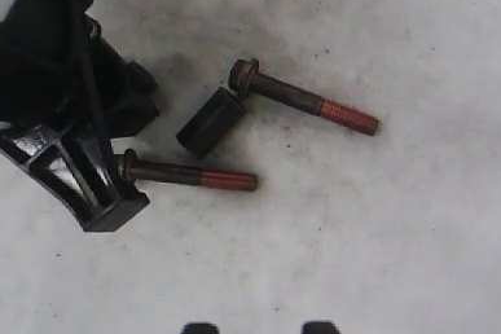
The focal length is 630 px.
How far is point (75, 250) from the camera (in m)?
0.34
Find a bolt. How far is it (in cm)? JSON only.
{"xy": [246, 78], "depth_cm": 29.9}
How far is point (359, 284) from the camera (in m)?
0.30
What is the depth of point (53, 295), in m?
0.34
